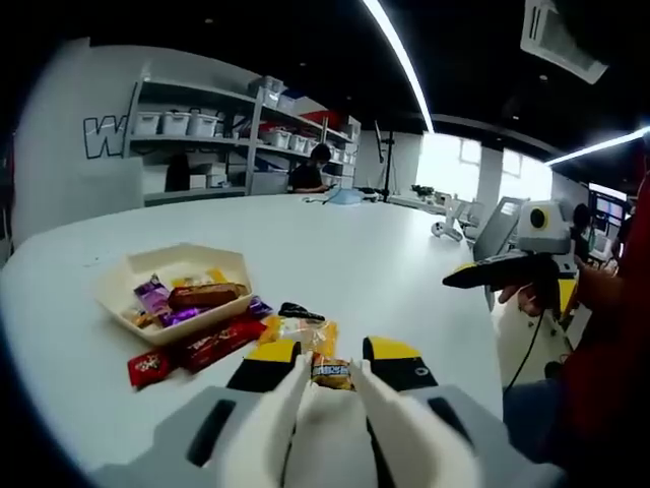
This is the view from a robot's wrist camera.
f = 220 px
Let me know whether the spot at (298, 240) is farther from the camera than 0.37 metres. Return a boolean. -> true
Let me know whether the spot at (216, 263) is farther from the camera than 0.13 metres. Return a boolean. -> true
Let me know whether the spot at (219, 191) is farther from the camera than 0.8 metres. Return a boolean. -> true
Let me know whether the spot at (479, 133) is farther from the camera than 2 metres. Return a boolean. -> true
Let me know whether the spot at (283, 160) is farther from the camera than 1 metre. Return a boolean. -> true
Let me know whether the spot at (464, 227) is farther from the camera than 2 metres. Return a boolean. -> true
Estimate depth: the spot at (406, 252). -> 0.50 metres
